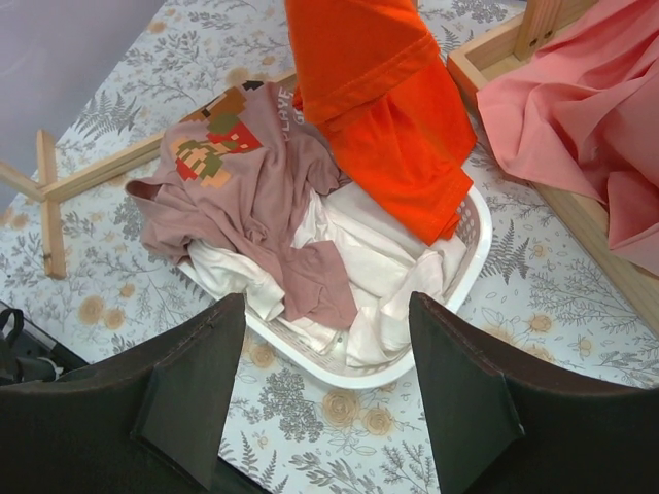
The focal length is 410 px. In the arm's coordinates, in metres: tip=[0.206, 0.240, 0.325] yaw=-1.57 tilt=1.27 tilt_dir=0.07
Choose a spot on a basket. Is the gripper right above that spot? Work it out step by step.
Basket: pixel (327, 367)
Spot straight below the gripper: (385, 370)
Offset right in the image ~ -0.055 m
Offset up in the image ~ 0.005 m
Image right, in the arm's axes = (cos(yaw), sin(yaw)) = (cos(-1.57), sin(-1.57)) = (0.001, -1.000)
Image up, in the arm's axes = (-sin(yaw), cos(yaw)) = (1.000, 0.001)
Move = offset right * image right + offset up * image up = -0.055 * (0.001, -1.000) + 0.005 * (1.000, 0.001) = (0.005, 0.055) m
Goal = tip + move = (0.206, 0.240) + (0.005, 0.055) = (0.211, 0.295) m
Distance to move = sqrt(0.005**2 + 0.055**2) = 0.055 m
Lined up (within 0.02 m)? 0.055 >= 0.02, so no
